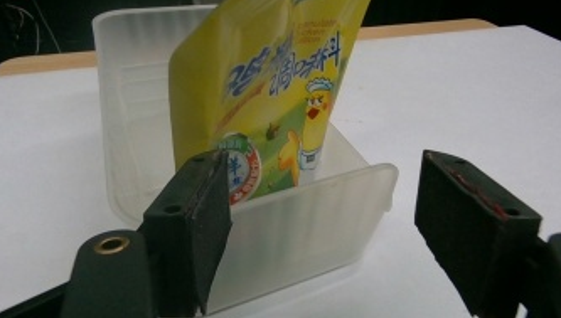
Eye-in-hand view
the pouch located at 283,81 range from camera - 17.6 centimetres.
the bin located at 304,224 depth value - 17.0 centimetres.
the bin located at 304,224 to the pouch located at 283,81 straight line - 6.9 centimetres.
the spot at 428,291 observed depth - 22.0 centimetres.
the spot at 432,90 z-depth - 42.0 centimetres.
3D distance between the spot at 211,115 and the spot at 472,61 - 46.2 centimetres.
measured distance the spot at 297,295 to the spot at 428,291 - 8.1 centimetres.
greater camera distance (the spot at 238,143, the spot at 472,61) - The spot at 472,61.
